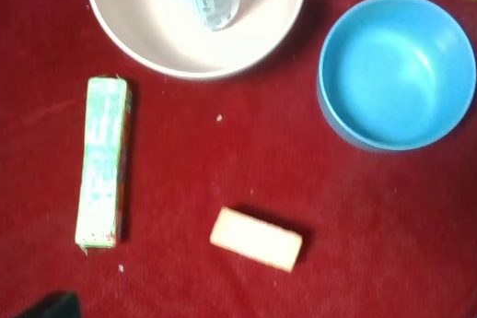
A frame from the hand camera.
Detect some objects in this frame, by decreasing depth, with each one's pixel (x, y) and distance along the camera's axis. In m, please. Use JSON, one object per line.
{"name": "white and yellow box", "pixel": [101, 195], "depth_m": 0.427}
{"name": "beige rectangular block", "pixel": [251, 238], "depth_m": 0.417}

